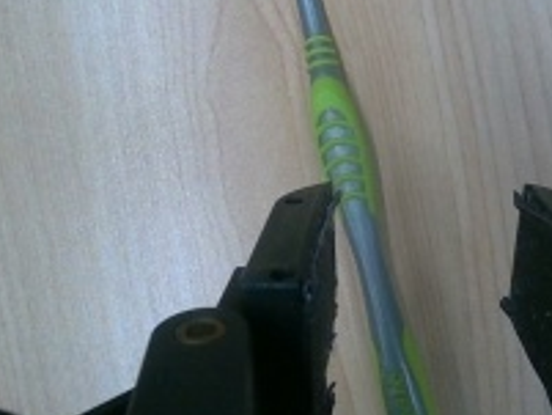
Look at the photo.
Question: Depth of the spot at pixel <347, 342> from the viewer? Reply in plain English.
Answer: The depth is 16.7cm.

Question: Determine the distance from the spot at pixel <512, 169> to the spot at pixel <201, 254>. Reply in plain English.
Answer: I'd say 9.1cm.

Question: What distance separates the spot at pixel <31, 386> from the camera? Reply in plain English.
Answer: Looks like 17.8cm.

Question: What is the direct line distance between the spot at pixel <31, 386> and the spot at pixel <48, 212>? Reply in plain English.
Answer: Approximately 4.9cm.

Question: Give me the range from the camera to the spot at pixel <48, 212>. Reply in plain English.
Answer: Roughly 17.7cm.

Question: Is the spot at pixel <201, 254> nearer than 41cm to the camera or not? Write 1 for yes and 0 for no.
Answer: 1

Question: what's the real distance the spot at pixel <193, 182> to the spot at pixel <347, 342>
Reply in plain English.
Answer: It's about 6.2cm.

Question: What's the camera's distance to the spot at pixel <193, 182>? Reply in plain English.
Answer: Roughly 17.2cm from the viewpoint.

